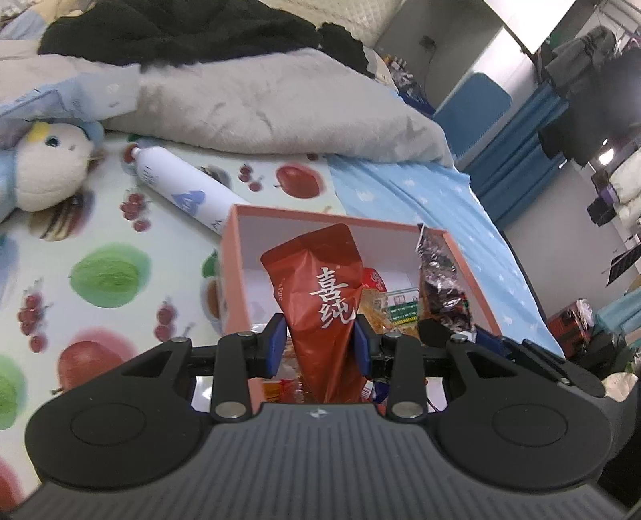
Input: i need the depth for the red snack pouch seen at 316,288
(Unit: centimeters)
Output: about 15.4 cm
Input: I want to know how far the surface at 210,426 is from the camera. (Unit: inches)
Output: about 2.2 in
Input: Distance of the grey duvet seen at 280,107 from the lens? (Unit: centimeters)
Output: about 52.1 cm
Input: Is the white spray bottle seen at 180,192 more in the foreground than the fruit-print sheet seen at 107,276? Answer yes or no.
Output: no
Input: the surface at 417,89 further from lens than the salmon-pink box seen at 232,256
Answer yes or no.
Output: yes
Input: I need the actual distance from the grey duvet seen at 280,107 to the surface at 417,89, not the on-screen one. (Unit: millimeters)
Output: about 1623 mm
